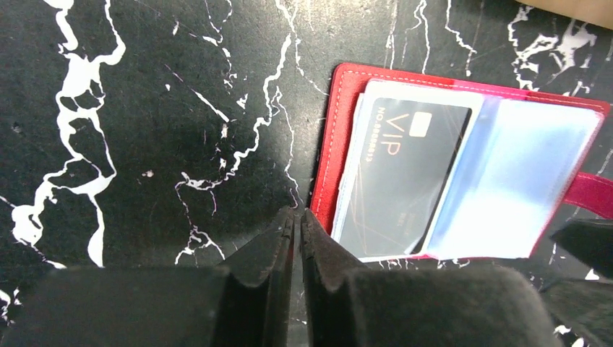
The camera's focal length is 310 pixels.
closer to camera (point (x=34, y=130) vs point (x=556, y=85)): point (x=34, y=130)
camera-to-point (x=413, y=198) distance: 6 inches
nearest to cam (point (x=189, y=257)|point (x=190, y=134)): point (x=190, y=134)
point (x=208, y=246) observed depth: 6 inches
point (x=543, y=287) camera depth: 9 inches
